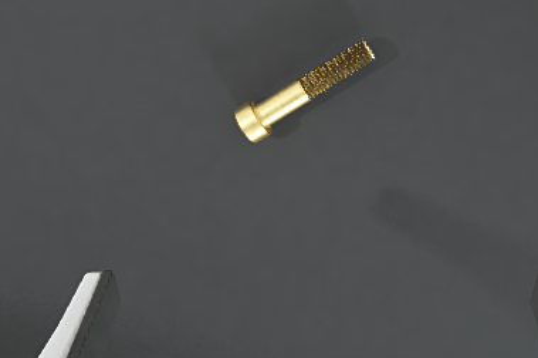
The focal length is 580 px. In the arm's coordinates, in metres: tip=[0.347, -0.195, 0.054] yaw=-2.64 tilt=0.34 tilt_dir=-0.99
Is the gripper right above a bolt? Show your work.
Bolt: at (298, 93)
Where the gripper would land: (332, 175)
Gap right in the picture ≈ -0.010 m
Gap up in the picture ≈ 0.029 m
Picture right, in the arm's axes = (cos(yaw), sin(yaw)) = (cos(-2.64), sin(-2.64)) = (-0.877, -0.481)
Picture up, in the arm's axes = (-sin(yaw), cos(yaw)) = (0.481, -0.877)
Move = gap right × picture right + gap up × picture up = -0.010 × (-0.877, -0.481) + 0.029 × (0.481, -0.877) = (0.023, -0.021) m
Goal = tip + move = (0.347, -0.195) + (0.023, -0.021) = (0.370, -0.216) m
Distance to move = √(0.023² + (-0.021)²) = 0.031 m
Lined up (within 0.02 m)? 0.031 ≥ 0.02, so no
